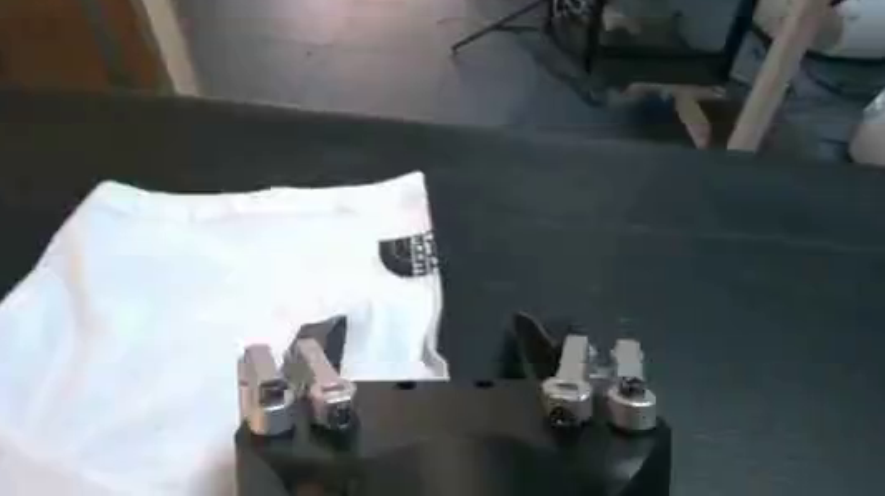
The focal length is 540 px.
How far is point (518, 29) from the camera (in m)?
2.486
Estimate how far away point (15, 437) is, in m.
0.191
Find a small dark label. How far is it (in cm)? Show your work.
Pixel: (407, 254)
Edges: (382, 262), (436, 251)
Size in pixels = sqrt((436 - 382)^2 + (262 - 251)^2) = 55 px
Actual size ≈ 2.6 cm
Distance = focal length * actual size / size in pixels = 540 * 2.6 / 55 = 25.5 cm
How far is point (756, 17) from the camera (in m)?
2.255
